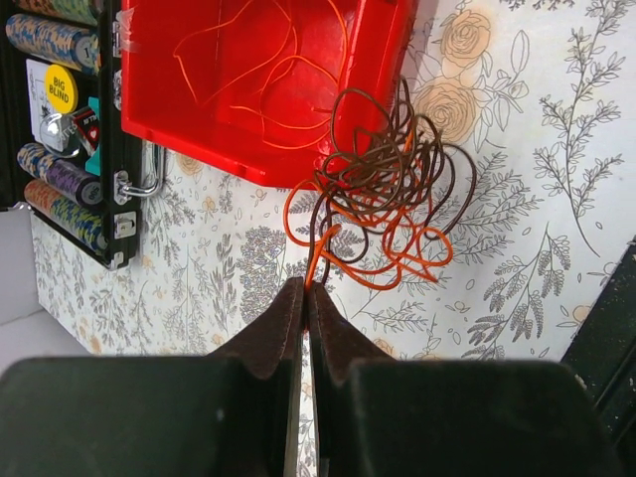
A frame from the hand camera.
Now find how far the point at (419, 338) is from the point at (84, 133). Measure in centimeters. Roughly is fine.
40 cm

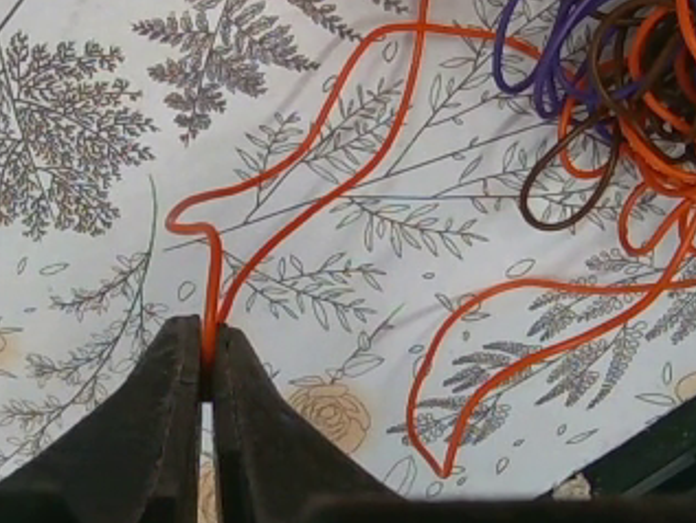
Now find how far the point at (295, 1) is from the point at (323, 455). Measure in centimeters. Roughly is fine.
15 cm

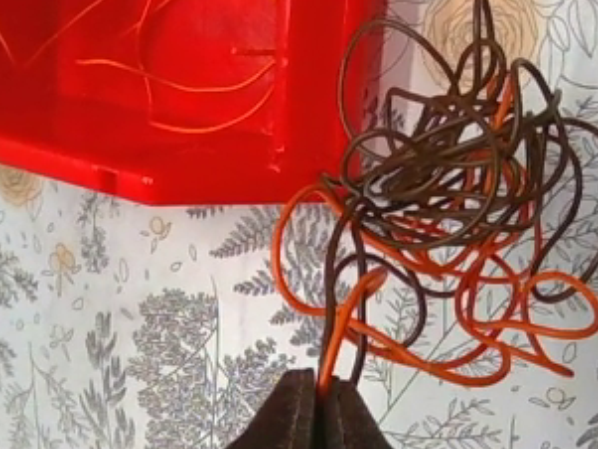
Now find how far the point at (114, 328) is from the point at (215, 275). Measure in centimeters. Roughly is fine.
7 cm

